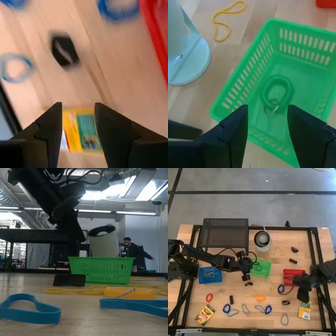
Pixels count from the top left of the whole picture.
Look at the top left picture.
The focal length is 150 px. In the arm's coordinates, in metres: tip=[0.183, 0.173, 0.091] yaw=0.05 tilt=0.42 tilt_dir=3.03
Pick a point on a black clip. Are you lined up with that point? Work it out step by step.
Black clip: pixel (64, 50)
Where the gripper would land: (106, 75)
Offset right in the picture ≈ -0.063 m
Offset up in the picture ≈ 0.030 m
Picture right, in the arm's axes = (cos(yaw), sin(yaw)) = (cos(0.05), sin(0.05)) = (0.999, 0.050)
Picture up, in the arm's axes = (-sin(yaw), cos(yaw)) = (-0.050, 0.999)
Move = offset right × picture right + offset up × picture up = -0.063 × (0.999, 0.050) + 0.030 × (-0.050, 0.999) = (-0.064, 0.027) m
Target = tip + move = (0.183, 0.173) + (-0.064, 0.027) = (0.119, 0.200) m
Length of the move = √((-0.064)² + 0.027²) = 0.069 m
Lined up (within 0.02 m)? 0.069 ≥ 0.02, so no
